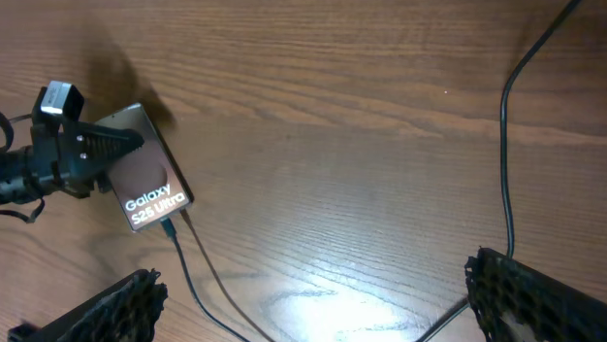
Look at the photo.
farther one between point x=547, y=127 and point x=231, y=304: point x=231, y=304
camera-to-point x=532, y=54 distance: 28 centimetres
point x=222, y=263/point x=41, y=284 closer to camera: point x=222, y=263
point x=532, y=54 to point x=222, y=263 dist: 39 centimetres
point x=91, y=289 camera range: 47 centimetres
